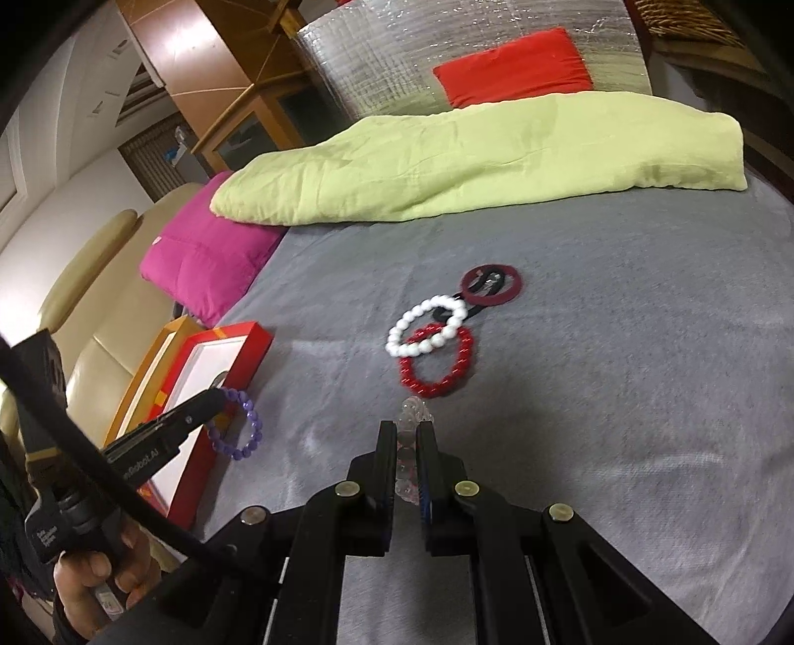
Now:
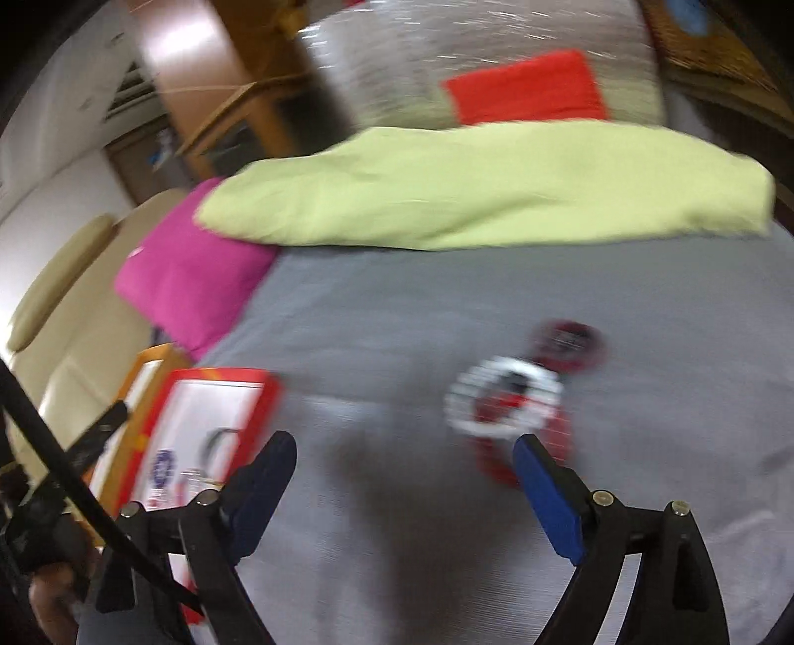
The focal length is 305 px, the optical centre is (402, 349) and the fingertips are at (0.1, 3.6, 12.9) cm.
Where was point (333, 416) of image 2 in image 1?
[307, 353]
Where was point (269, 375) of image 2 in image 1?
[263, 329]
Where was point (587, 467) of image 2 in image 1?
[485, 379]
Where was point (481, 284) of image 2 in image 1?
[436, 243]
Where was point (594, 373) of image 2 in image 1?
[512, 305]
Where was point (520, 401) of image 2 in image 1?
[441, 327]
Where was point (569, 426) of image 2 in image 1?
[478, 346]
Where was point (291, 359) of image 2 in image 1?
[281, 316]
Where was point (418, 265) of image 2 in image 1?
[388, 234]
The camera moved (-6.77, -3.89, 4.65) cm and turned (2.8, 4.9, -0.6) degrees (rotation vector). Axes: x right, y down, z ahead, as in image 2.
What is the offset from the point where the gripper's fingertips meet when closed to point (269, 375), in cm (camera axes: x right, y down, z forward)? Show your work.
Same point in image 1: (263, 329)
Lens distortion: too large to triangulate
Depth by eye ≈ 26.7 cm
Right of the camera ≈ -12.5 cm
Down from the camera ≈ 2.5 cm
From the fingertips = (right, down, depth) − fingertips = (-12.5, 2.5, 26.7) − (0.1, 3.6, 12.9) = (-12.6, -1.1, 13.8) cm
Between the fingers? no
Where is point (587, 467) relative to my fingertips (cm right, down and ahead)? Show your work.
Same point in image 1: (485, 379)
Lens distortion: too large to triangulate
Depth by eye ≈ 14.6 cm
Right of the camera ≈ 10.9 cm
Down from the camera ≈ 7.0 cm
From the fingertips = (right, down, depth) − fingertips = (10.9, 7.0, 14.6) − (0.1, 3.6, 12.9) = (10.8, 3.4, 1.7) cm
Between the fingers? no
